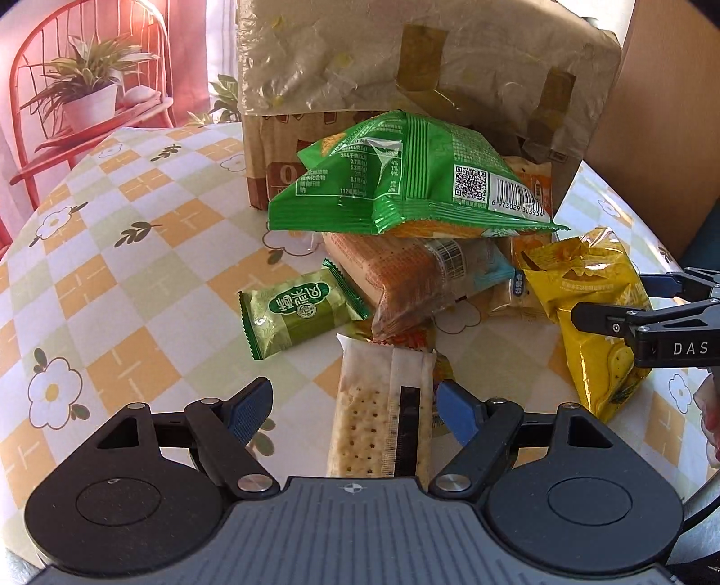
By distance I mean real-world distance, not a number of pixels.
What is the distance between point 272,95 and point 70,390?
25.0cm

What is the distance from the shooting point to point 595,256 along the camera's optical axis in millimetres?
197

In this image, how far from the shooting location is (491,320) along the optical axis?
231 mm

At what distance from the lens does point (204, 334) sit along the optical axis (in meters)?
0.203

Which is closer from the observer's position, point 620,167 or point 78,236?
point 78,236

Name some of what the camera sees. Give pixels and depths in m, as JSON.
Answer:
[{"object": "checked tablecloth", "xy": [112, 253], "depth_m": 0.240}, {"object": "taped cardboard box", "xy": [404, 67], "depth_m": 0.190}, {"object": "cracker sleeve", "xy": [372, 413], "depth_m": 0.162}, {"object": "green packet", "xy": [404, 180], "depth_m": 0.156}]

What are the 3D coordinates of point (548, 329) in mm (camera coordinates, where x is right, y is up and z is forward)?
(150, -19, 230)

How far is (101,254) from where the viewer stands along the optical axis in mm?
238

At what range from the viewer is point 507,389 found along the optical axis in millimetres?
196

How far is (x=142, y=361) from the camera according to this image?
184 millimetres

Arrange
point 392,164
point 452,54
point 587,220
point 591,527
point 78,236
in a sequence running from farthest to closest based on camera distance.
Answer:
point 587,220, point 78,236, point 452,54, point 392,164, point 591,527

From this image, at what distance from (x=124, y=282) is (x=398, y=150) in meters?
0.222

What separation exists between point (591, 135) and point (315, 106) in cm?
24.6

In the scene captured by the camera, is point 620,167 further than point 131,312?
Yes

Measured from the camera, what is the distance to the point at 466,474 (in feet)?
0.203

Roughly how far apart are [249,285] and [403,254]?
0.361 feet

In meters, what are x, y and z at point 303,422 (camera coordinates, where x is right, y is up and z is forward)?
(-0.028, -0.064, 0.174)

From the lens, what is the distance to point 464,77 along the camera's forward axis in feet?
0.637
